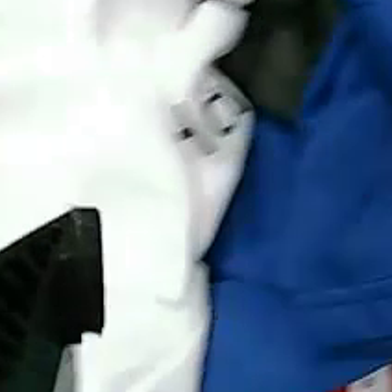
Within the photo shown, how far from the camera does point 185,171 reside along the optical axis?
9.74 inches

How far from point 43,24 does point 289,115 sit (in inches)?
3.19

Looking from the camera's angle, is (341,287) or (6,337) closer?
(6,337)

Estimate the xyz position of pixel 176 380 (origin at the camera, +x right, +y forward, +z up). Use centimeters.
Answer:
(-0.6, 25.9, -5.4)

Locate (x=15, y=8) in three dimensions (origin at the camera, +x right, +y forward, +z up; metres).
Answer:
(-0.056, 0.256, 0.058)

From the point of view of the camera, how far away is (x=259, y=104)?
0.263 metres

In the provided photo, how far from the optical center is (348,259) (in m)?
0.261

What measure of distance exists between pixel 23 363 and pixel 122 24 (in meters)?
0.161

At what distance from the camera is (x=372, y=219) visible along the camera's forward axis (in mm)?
263

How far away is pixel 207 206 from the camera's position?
25.4 cm

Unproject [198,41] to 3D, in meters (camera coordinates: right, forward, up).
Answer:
(0.001, 0.242, 0.045)

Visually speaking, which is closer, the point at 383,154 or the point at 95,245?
the point at 95,245

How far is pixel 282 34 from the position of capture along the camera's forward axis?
26.0 centimetres

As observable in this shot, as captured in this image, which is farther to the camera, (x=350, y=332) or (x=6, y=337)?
(x=350, y=332)

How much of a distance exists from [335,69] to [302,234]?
0.051m

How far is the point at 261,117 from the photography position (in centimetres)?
26.6

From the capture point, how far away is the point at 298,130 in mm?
261

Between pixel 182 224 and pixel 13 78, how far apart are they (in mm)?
71

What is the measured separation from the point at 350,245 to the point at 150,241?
0.198ft

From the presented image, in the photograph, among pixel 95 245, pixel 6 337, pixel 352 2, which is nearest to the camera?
pixel 6 337

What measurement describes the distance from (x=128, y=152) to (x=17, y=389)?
6.07 inches

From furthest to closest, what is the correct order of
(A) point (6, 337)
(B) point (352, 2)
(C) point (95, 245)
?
1. (B) point (352, 2)
2. (C) point (95, 245)
3. (A) point (6, 337)

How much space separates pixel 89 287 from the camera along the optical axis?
0.412ft
